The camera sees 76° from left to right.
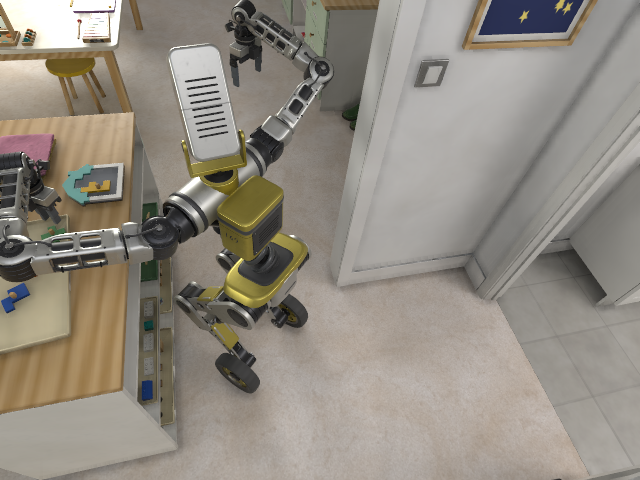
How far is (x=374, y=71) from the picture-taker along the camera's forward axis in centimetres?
125.9

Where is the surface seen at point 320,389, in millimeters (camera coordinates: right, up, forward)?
(2, -660, 1821)

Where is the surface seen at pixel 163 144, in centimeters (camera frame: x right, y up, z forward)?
(-101.1, 61.7, 266.6)

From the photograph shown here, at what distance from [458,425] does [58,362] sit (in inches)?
60.63

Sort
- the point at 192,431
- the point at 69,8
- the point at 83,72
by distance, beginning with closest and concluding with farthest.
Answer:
the point at 192,431 < the point at 69,8 < the point at 83,72

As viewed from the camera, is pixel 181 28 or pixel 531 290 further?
pixel 181 28

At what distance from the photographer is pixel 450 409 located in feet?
5.966

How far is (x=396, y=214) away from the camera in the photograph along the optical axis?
1.769m

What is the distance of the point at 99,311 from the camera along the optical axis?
1.125 m

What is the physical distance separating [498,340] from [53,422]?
1.849 meters

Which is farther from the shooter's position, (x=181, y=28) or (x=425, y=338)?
(x=181, y=28)

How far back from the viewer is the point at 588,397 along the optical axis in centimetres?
190.3

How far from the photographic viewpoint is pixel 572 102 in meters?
1.465

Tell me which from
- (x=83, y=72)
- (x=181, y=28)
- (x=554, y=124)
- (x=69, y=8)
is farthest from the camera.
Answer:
(x=181, y=28)

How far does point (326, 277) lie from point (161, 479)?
113.0 centimetres

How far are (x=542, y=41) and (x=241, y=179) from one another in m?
0.965

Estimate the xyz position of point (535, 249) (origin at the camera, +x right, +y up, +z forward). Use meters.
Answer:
(0.944, -0.042, 1.807)

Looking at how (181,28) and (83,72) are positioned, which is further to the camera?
(181,28)

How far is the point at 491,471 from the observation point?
66.30 inches

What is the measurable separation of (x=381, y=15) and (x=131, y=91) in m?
2.408

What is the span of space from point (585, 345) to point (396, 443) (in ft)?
3.653

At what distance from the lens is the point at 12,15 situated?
228.1 cm

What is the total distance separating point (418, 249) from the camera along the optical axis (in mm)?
2051
